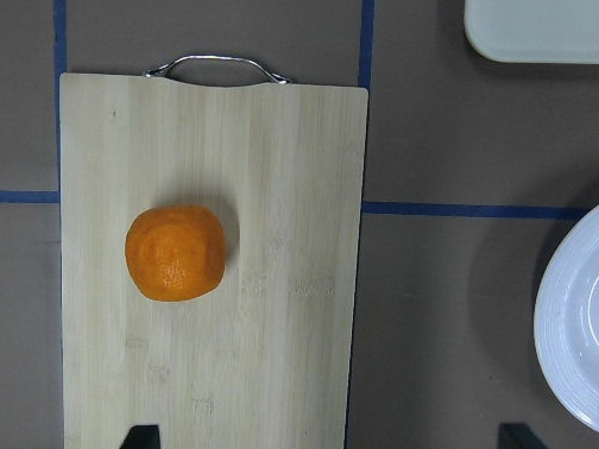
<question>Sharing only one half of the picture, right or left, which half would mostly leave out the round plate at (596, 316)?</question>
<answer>Left.</answer>
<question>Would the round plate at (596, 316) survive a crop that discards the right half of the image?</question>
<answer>No.</answer>
